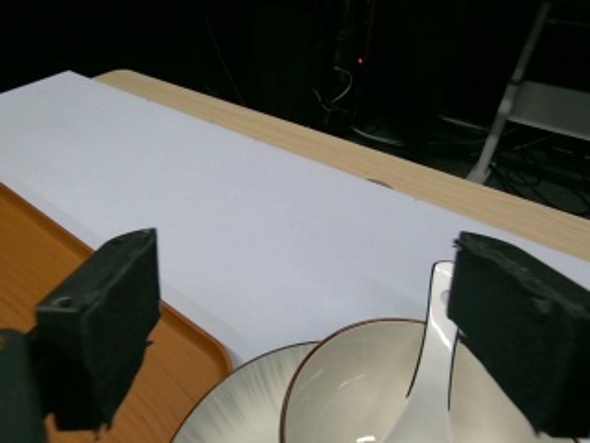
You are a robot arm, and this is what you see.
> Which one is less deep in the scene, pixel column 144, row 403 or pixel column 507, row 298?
pixel column 507, row 298
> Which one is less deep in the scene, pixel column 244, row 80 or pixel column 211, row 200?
pixel column 211, row 200
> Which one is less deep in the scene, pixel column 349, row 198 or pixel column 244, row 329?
pixel column 244, row 329
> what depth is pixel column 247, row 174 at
about 0.42 m
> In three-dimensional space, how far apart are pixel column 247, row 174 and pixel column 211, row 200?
about 0.06 m
